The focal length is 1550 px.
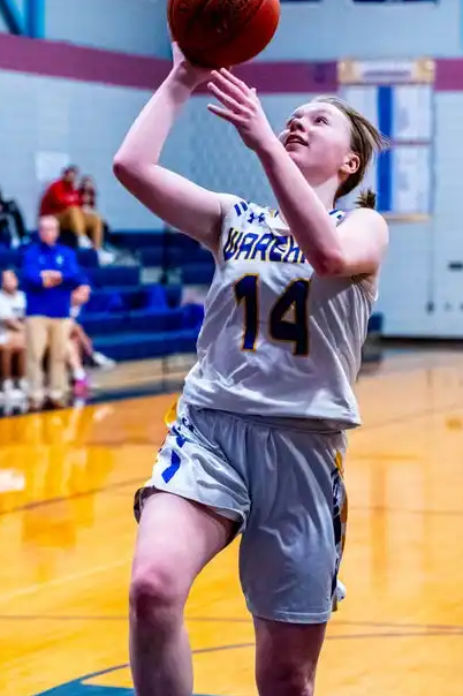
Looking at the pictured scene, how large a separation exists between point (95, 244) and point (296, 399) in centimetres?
1509

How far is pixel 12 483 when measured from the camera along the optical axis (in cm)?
920

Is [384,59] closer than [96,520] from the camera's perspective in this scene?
No

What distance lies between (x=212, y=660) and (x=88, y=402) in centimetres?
853

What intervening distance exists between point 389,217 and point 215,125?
2.72 metres

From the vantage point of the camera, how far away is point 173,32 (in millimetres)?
3703

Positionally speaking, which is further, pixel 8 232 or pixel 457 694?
pixel 8 232

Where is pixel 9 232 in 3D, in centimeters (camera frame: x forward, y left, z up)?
(1702, 243, 127)

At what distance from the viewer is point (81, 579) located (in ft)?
22.0

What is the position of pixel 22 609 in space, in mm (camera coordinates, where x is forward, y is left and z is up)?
(6166, 832, -1038)

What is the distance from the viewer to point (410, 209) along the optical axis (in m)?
21.5

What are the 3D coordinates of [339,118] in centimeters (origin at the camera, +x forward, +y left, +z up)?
(375, -26, 56)

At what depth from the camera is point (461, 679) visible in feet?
16.8

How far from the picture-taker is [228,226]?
369 centimetres

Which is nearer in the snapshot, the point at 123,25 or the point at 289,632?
the point at 289,632

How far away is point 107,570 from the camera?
22.6 ft

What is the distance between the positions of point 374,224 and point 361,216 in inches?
1.7

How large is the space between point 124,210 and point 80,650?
49.6 feet

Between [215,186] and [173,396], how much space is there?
7.34 metres

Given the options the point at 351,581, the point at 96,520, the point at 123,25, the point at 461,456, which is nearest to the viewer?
the point at 351,581

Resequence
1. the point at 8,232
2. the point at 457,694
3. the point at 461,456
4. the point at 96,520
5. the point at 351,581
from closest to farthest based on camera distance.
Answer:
the point at 457,694 → the point at 351,581 → the point at 96,520 → the point at 461,456 → the point at 8,232

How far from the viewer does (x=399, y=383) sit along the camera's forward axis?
51.6 ft

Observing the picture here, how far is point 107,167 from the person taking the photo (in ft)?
65.9
